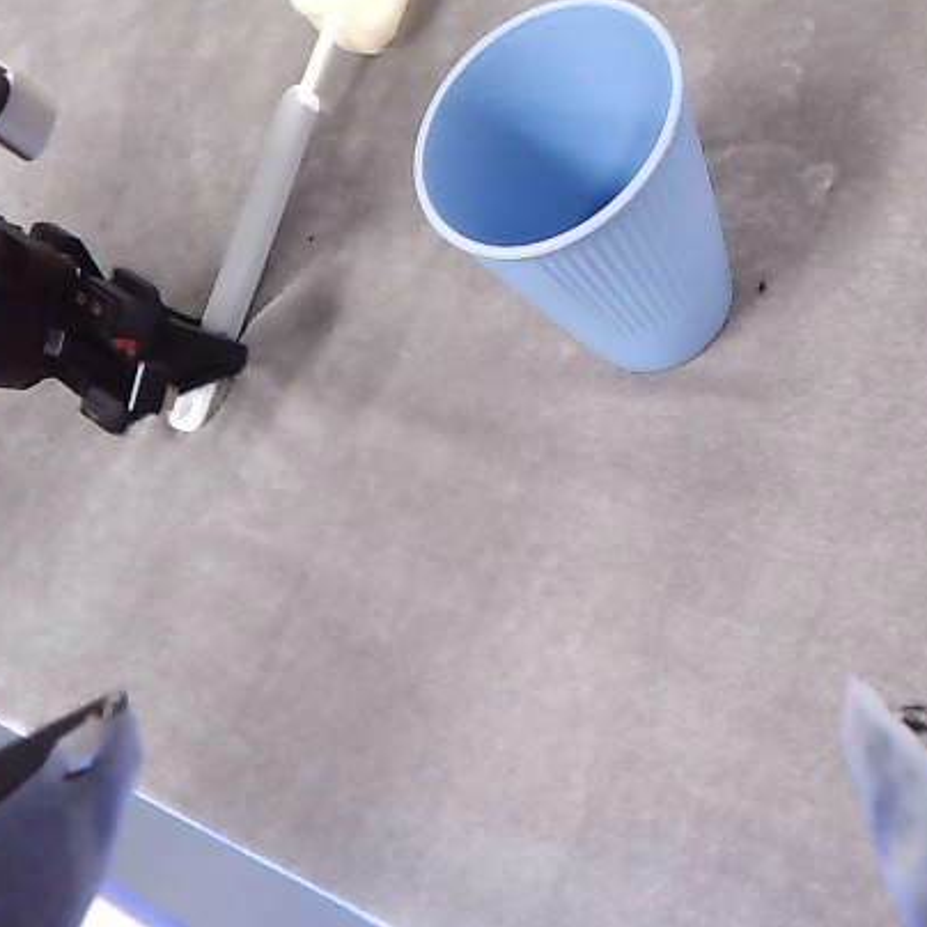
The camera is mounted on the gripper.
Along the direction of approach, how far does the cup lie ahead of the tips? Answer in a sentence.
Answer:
The cup is 25.8 cm ahead.
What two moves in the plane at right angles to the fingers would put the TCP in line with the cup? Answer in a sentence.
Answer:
It needs 2.0 cm to the right and 6.0 cm up.
